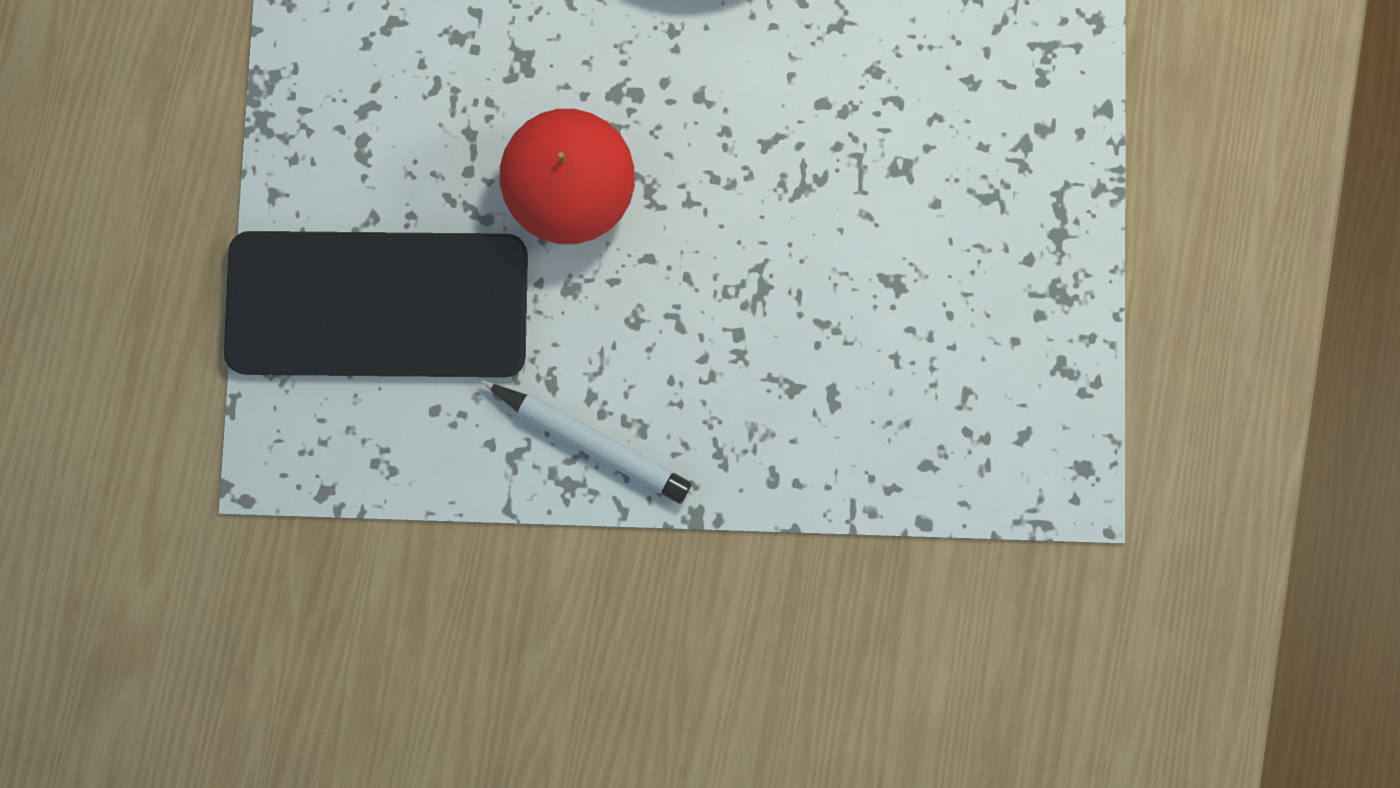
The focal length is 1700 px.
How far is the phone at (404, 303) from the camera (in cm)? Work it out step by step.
Real size ≈ 14.7 cm
Endpoints: (226, 302), (526, 305)
Size in the image = √((526 − 226)² + (305 − 302)²) = 300 px
Depth = focal length × real size ÷ size in the image = 1700 × 14.7 ÷ 300 = 83.3 cm
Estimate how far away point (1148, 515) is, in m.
0.832
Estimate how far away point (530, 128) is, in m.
0.799
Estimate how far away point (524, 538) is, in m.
0.829
